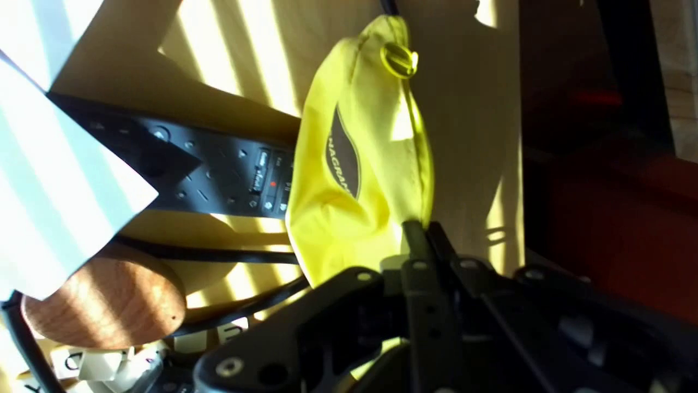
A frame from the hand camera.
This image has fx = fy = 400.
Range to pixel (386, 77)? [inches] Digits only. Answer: 6.3
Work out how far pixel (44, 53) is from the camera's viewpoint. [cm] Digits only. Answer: 15.5
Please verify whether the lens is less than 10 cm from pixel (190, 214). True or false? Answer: False.
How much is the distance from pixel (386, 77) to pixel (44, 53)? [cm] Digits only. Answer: 13.3
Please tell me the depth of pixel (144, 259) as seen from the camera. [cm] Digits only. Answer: 20.6
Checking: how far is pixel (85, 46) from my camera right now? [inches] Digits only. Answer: 7.0
